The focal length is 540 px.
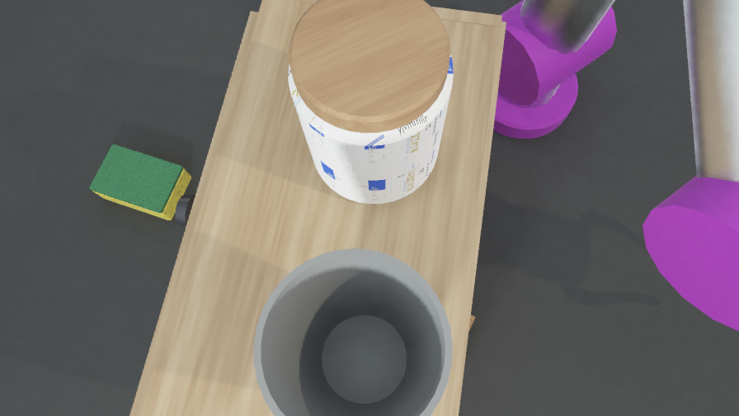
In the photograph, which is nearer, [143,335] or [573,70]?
[573,70]

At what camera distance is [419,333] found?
0.877 feet

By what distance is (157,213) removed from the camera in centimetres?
69.2

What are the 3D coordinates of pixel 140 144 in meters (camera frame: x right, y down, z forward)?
(-0.323, -0.089, 0.754)

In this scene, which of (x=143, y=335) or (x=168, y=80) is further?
(x=168, y=80)

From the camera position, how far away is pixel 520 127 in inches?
27.82

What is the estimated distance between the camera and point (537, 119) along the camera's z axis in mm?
707

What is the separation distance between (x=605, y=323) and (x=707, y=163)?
1.137ft

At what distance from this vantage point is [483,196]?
1.152 feet

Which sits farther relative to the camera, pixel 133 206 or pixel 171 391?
pixel 133 206

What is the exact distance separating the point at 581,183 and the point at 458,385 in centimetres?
48.0

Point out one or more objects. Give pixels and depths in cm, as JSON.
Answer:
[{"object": "cup", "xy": [353, 339], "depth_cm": 32.1}, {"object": "sponge", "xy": [141, 182], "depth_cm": 69.5}, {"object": "jar", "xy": [371, 93], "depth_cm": 24.9}]

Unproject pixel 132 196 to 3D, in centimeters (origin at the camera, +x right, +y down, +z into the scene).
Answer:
(-30.5, -1.4, 68.9)

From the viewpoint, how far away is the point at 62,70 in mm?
798

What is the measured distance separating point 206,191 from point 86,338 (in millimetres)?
435

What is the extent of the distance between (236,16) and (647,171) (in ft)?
2.073

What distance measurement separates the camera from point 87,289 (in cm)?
69.2

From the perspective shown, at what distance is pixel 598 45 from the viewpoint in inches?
24.10
